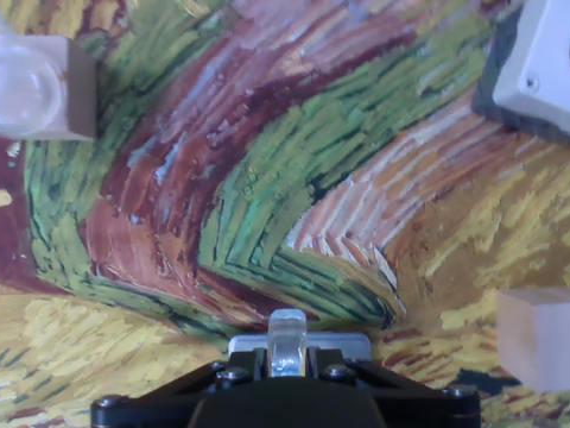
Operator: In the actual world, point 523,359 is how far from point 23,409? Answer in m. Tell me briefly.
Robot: A straight line from point 523,359 to point 23,409 would be 0.362 meters long.
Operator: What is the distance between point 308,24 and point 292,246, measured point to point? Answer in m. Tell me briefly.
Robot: Straight-line distance, point 308,24 to point 292,246: 0.167 meters.
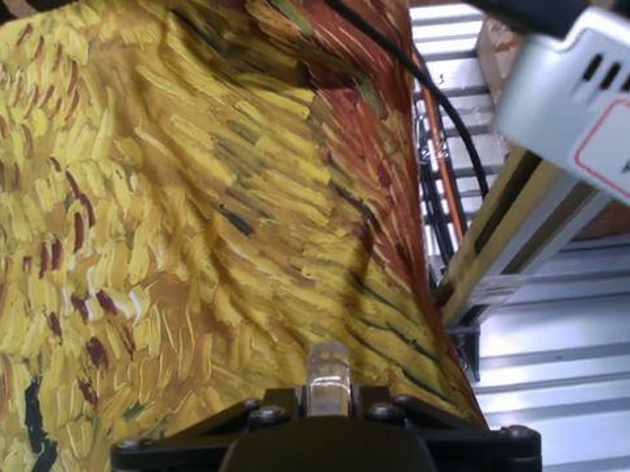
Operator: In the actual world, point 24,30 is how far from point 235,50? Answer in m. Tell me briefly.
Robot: A straight line from point 24,30 to point 235,50 would be 0.200 meters long.
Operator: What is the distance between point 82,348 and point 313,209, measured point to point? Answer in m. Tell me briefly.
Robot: Straight-line distance, point 82,348 to point 313,209: 0.208 meters.
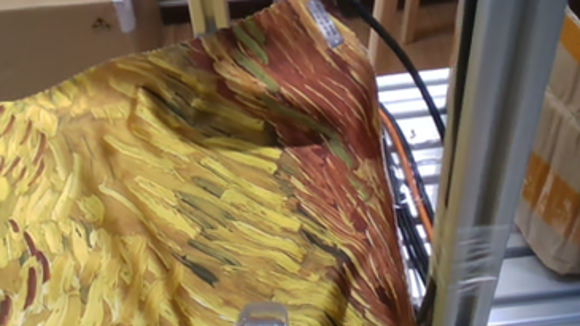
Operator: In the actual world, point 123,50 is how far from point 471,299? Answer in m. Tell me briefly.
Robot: A straight line from point 123,50 to point 471,299 would be 1.474 meters long.
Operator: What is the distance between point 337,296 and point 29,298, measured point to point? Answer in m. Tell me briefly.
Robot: Straight-line distance, point 337,296 to point 29,298: 0.229 meters.
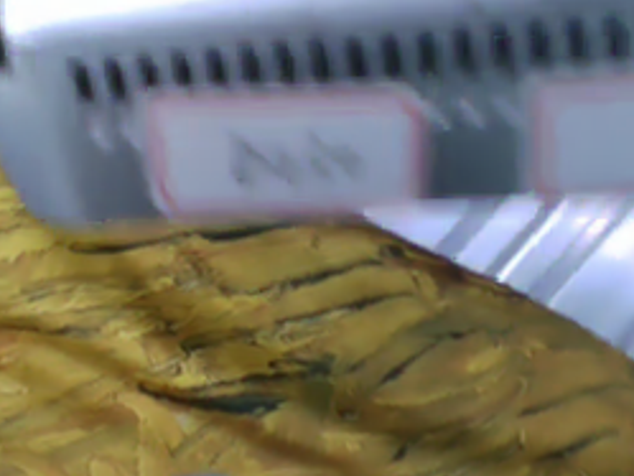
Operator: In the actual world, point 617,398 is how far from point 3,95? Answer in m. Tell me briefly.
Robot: A straight line from point 617,398 to point 3,95 would be 0.417 meters long.
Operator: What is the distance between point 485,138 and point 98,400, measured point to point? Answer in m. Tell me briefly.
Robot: Straight-line distance, point 485,138 to point 98,400: 0.382 meters.
